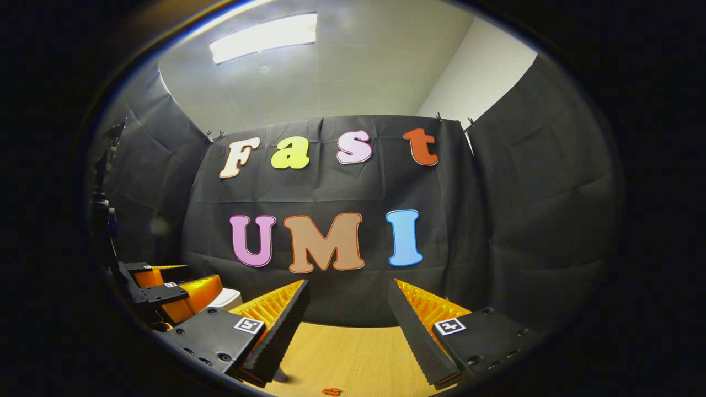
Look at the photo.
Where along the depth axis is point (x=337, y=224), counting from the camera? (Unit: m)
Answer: 0.777 m
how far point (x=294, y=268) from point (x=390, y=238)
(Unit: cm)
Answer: 44.4 cm
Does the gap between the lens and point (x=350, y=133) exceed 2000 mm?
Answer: no
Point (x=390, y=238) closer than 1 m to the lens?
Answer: yes
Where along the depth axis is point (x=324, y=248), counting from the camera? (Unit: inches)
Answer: 29.7 in
